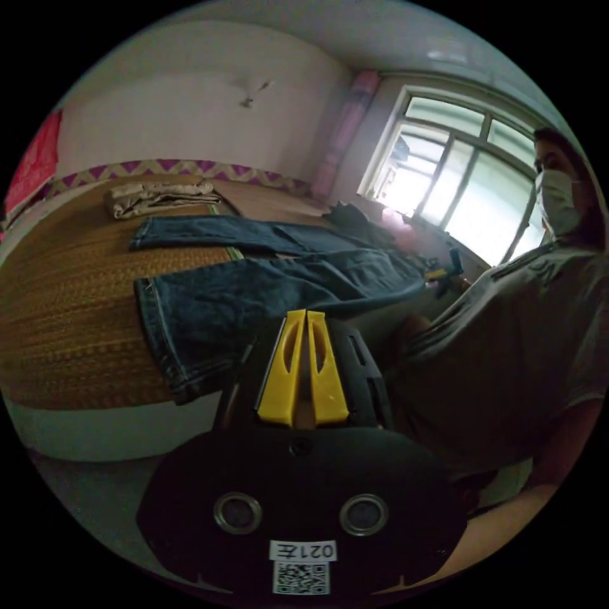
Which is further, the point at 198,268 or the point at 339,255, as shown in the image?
the point at 339,255

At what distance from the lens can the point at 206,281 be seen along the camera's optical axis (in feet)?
0.62

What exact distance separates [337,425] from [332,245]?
1.689ft

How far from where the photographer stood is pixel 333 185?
159.5cm

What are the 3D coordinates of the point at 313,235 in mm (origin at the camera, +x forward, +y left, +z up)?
(522, -17, 230)

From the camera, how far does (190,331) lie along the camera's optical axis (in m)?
0.14

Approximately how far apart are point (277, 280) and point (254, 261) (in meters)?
0.05

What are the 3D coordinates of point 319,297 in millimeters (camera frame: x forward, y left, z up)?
(258, -16, 19)

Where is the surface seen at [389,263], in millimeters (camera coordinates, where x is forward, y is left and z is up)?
(562, -277, 161)

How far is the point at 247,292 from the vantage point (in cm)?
20.4

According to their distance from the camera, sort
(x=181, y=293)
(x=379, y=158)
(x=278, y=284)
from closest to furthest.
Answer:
(x=181, y=293) < (x=278, y=284) < (x=379, y=158)

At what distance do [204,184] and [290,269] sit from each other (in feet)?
1.56

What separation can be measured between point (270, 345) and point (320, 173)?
6.711ft

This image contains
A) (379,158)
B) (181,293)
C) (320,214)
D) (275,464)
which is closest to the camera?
(275,464)

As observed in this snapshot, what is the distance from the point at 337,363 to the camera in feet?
0.27

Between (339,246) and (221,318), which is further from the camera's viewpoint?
(339,246)

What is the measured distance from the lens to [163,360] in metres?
0.12

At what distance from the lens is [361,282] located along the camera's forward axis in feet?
1.21

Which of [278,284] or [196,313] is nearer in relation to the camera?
[196,313]

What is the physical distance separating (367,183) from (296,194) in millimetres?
723

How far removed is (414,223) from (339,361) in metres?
1.57

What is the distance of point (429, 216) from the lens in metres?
1.15

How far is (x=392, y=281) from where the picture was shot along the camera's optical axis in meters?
0.46
